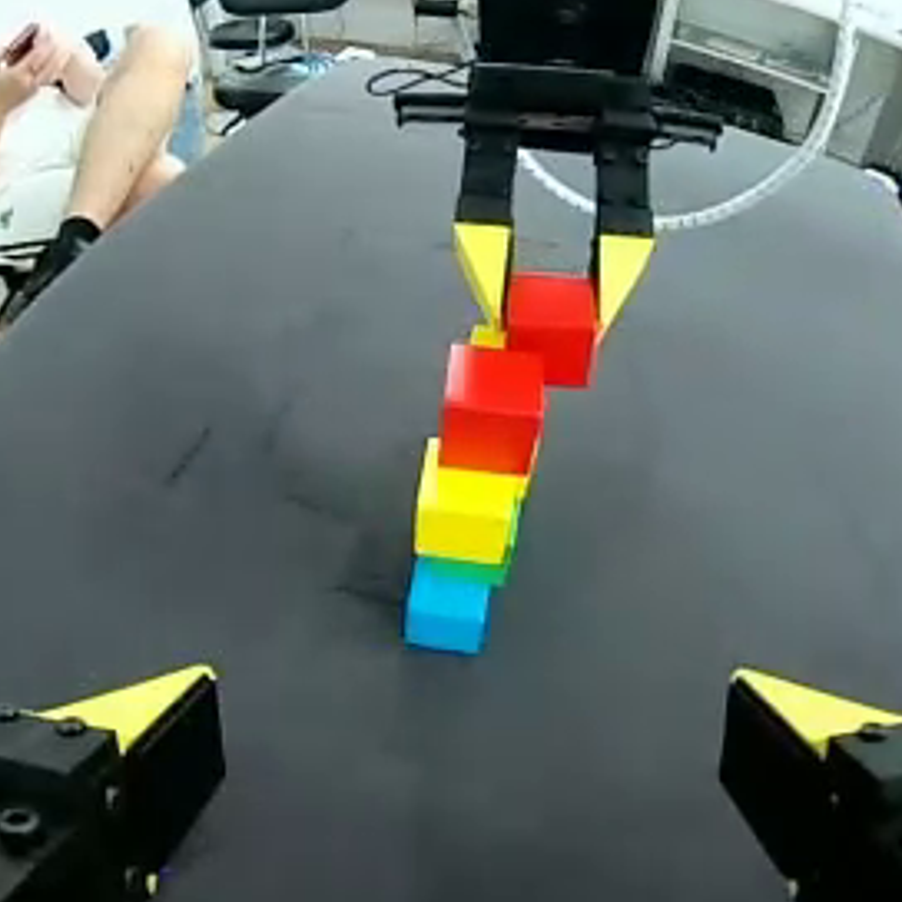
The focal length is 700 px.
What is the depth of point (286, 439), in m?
0.351
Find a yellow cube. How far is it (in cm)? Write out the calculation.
Pixel: (462, 509)
Opposite edges: (420, 495), (514, 514)
Span in the image = √((514 - 420)² + (514 - 495)²) = 96 px
Physical span ≈ 3.1 cm
Distance = focal length · physical span / span in the image = 700 · 3.1 / 96 = 22.6 cm
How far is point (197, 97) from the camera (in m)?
1.618
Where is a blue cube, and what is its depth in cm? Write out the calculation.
Pixel: (449, 608)
Opposite edges: (408, 599), (490, 613)
Span in the image = √((490 - 408)² + (613 - 599)²) = 83 px
Physical span ≈ 3.2 cm
Distance = focal length · physical span / span in the image = 700 · 3.2 / 83 = 27.0 cm
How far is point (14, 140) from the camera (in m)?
0.992
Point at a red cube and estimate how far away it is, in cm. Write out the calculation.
Pixel: (552, 313)
Opposite edges: (550, 276), (550, 386)
Span in the image = 386 - 276 = 110 px
Physical span ≈ 3.9 cm
Distance = focal length · physical span / span in the image = 700 · 3.9 / 110 = 24.8 cm
